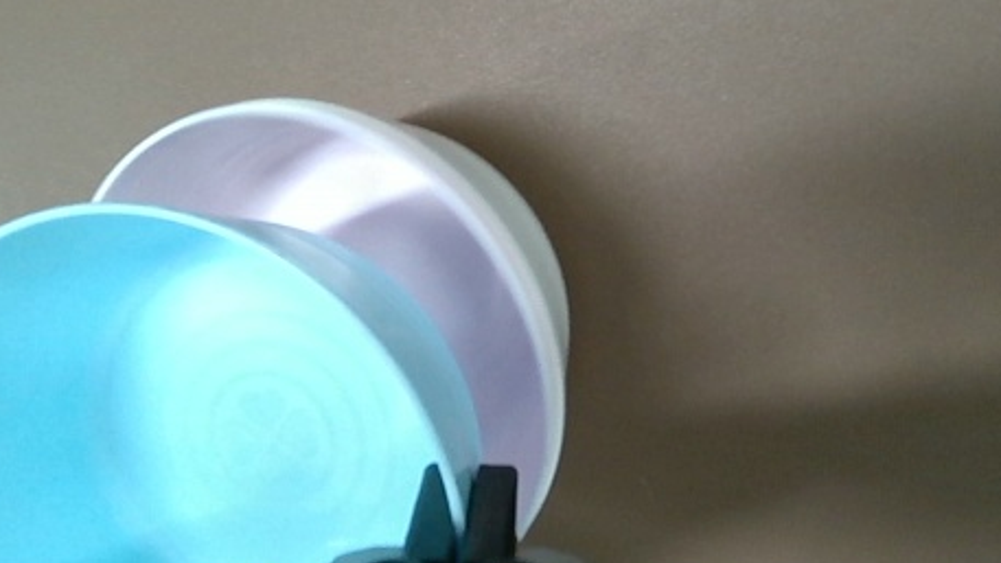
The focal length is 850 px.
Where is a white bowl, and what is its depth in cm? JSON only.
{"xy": [542, 292], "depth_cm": 21.0}
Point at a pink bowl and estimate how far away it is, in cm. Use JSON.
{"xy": [399, 226], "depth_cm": 22.5}
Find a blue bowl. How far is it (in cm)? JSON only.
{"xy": [134, 428], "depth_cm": 19.0}
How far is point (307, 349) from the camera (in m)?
0.184
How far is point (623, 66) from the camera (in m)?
0.207
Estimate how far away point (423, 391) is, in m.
0.141
